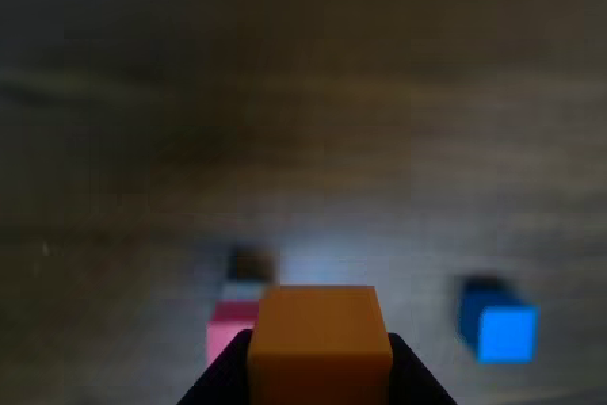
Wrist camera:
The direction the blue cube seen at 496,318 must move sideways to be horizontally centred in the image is left.
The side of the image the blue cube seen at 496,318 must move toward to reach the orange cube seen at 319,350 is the left.
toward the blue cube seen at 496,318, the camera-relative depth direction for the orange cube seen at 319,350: farther
